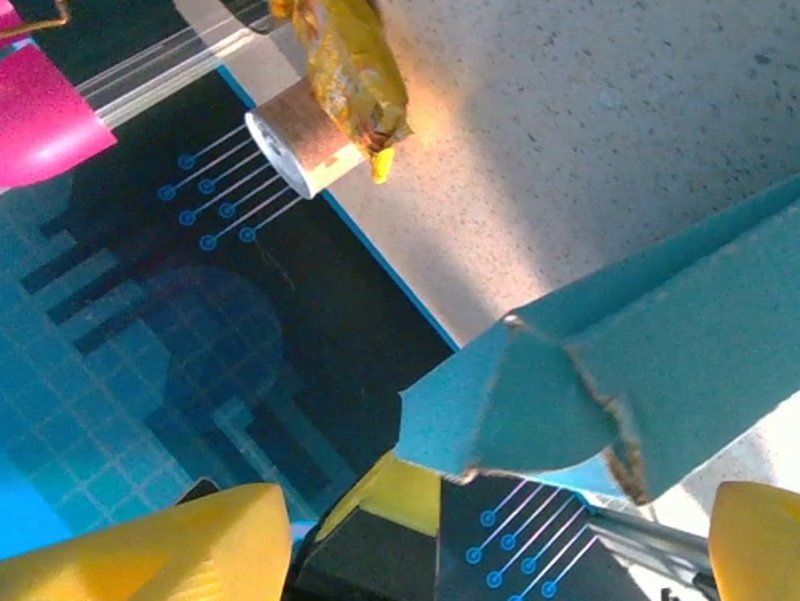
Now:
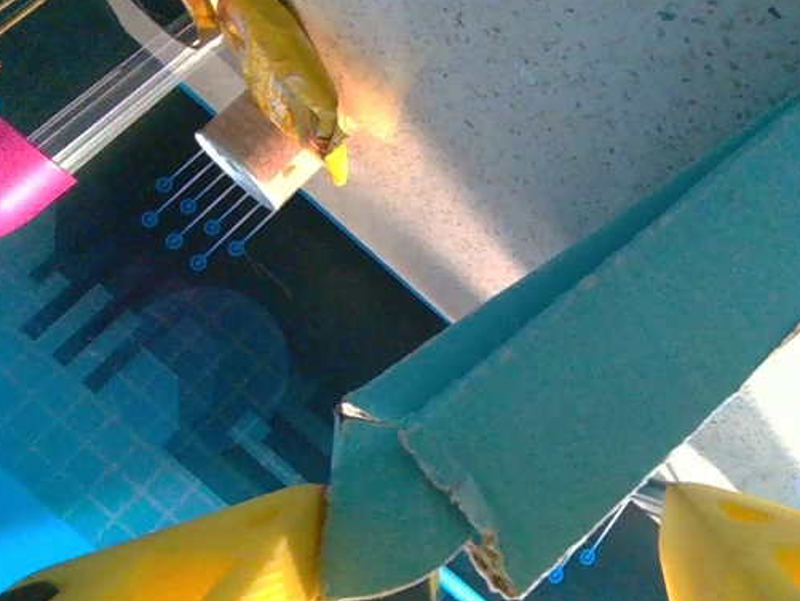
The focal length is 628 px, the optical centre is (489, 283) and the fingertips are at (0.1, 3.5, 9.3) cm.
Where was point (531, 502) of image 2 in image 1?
[670, 425]
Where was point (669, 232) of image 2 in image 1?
[798, 224]
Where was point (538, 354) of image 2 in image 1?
[686, 300]
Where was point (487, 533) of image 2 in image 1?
[634, 442]
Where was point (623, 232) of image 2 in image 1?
[750, 217]
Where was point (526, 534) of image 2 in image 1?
[663, 452]
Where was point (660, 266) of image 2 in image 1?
[789, 250]
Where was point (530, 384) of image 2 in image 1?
[677, 325]
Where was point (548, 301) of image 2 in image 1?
[687, 262]
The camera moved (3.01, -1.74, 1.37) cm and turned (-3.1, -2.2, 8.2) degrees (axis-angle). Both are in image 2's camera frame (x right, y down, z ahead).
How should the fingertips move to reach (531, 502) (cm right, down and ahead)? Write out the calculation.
Match in image 1: (670, 425)
Lens distortion: small
Corrected for the turn = (670, 425) rotated by (3.1, 2.2, -8.2) degrees = (711, 362)
Shift in x = 711 − 531 = 180 px
Pixels from centre = 711 − 489 = 222 px
Depth = (focal length × move right − pixels from centre × move ahead) ÷ shift = (628 × 3.01 − 222 × 1.37) ÷ 180 = (1890.28 − 304.14) ÷ 180 = 1586.14 ÷ 180 = 8.8 cm
Right of the camera = (x − centre x) × depth ÷ focal length = (531 − 489) × 8.8 ÷ 628 = 0.6 cm
Down from the camera = (y − centre y) × depth ÷ focal length = (502 − 283) × 8.8 ÷ 628 = 3.1 cm
From the fingertips = (right, down, depth) − fingertips = (0.6, 3.1, 8.8) − (0.1, 3.5, 9.3) = (0.5, -0.4, -0.5) cm
If I closed now, would that point be between the fingertips? yes
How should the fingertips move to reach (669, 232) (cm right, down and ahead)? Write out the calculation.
Match in image 1: (798, 224)
Lens distortion: small
Corrected for the turn = (798, 224) rotated by (3.1, 2.2, -8.2) degrees = (817, 141)
Shift in x = 817 − 669 = 148 px
Pixels from centre = 817 − 489 = 328 px
Depth = (focal length × move right − pixels from centre × move ahead) ÷ shift = (628 × 3.01 − 328 × 1.37) ÷ 148 = (1890.28 − 449.36) ÷ 148 = 1440.92 ÷ 148 = 9.7 cm
Right of the camera = (x − centre x) × depth ÷ focal length = (669 − 489) × 9.7 ÷ 628 = 2.8 cm
Down from the camera = (y − centre y) × depth ÷ focal length = (232 − 283) × 9.7 ÷ 628 = -0.8 cm
From the fingertips = (right, down, depth) − fingertips = (2.8, -0.8, 9.7) − (0.1, 3.5, 9.3) = (2.7, -4.3, 0.4) cm
If I closed now, would that point be between the fingertips? no
